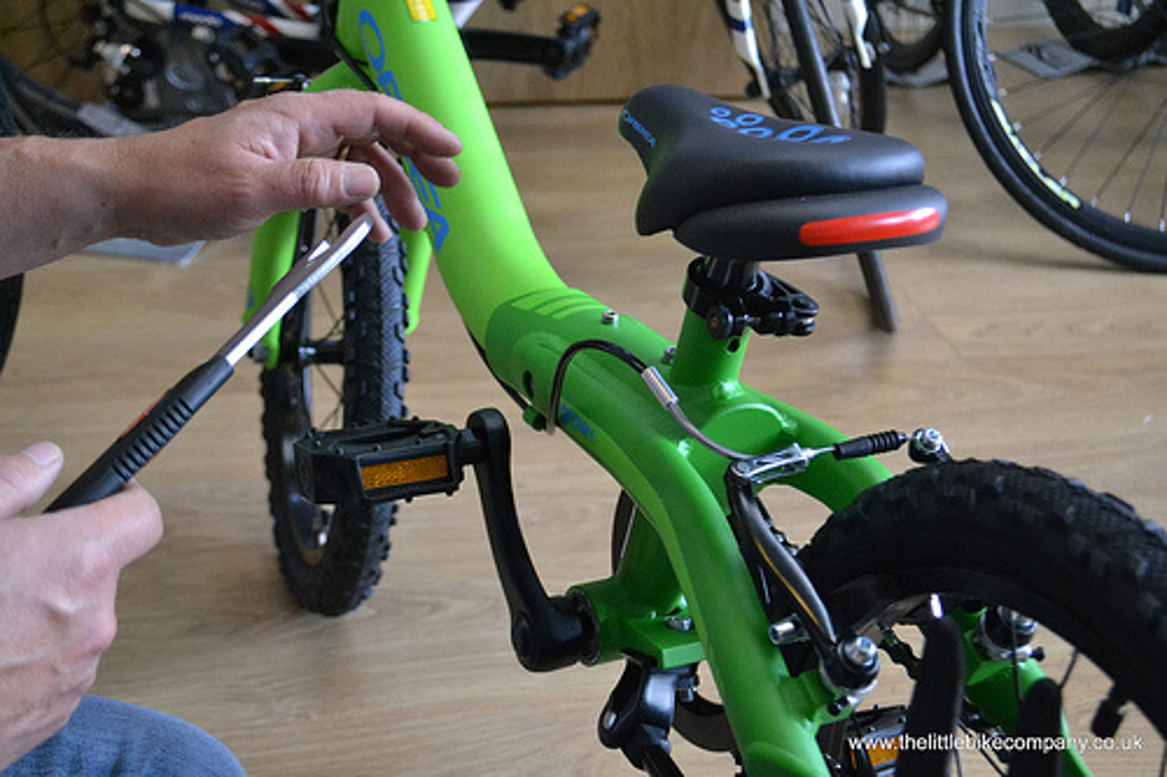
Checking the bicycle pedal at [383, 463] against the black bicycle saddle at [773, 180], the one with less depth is the black bicycle saddle.
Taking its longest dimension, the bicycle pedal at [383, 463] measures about 10.9 cm.
